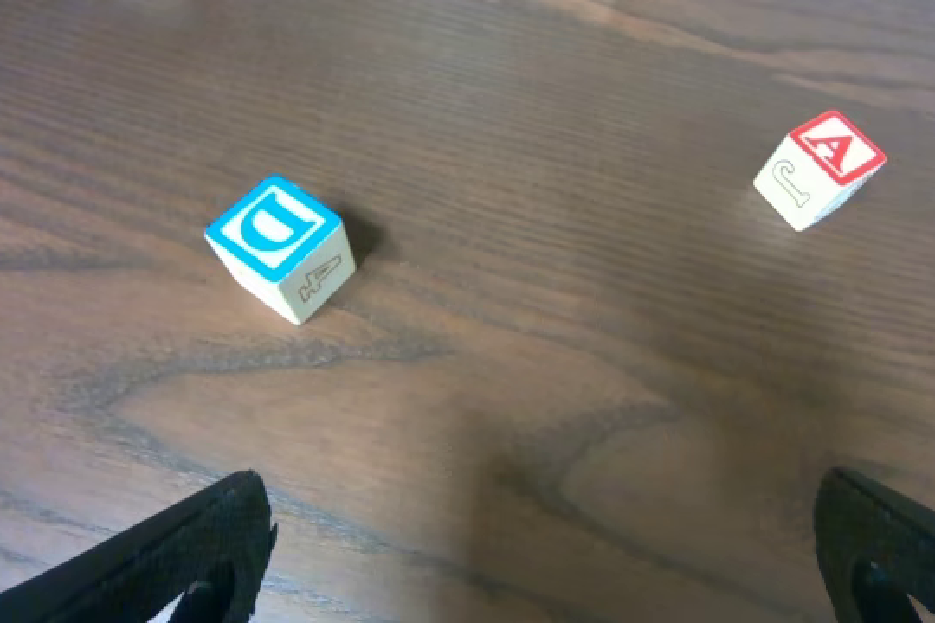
Approach-axis distance from fingertips to the block at pixel (825,161), please. (Unit: cm) 14.1 cm
How far left or right should I steer the arm to line up with the block at pixel (825,161) (cm)? 10.8 cm right
Measure how far the block at pixel (825,161) sits above or below the gripper's centerline in the wrist view. (Unit: cm) 3.5 cm up
